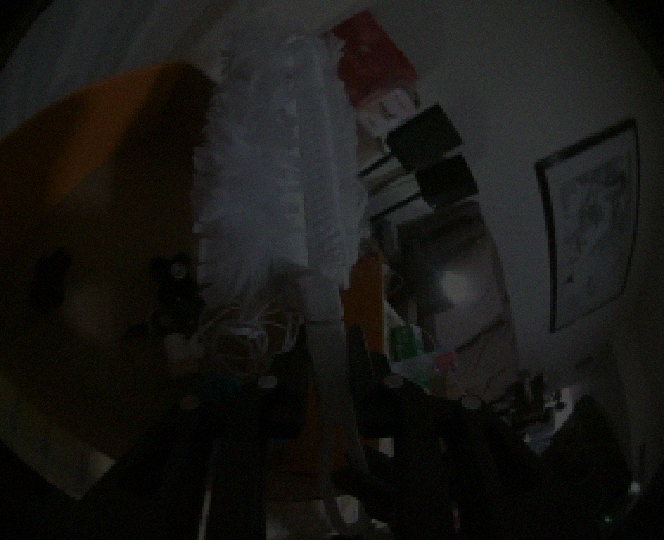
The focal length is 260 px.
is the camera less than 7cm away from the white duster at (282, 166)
No
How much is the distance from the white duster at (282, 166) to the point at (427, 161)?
My estimate is 77cm.
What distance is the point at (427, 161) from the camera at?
72cm, roughly.
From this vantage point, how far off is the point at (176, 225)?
Depth: 19cm.
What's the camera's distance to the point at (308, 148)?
The point at (308, 148) sits about 9cm away.
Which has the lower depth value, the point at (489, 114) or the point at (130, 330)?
The closer one is the point at (130, 330).
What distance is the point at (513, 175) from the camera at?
Close to 94cm.
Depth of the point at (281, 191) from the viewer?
Roughly 10cm.
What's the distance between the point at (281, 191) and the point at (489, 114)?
Approximately 117cm.
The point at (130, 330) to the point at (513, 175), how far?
About 139cm, straight-line.
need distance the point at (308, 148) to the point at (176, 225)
Close to 16cm.
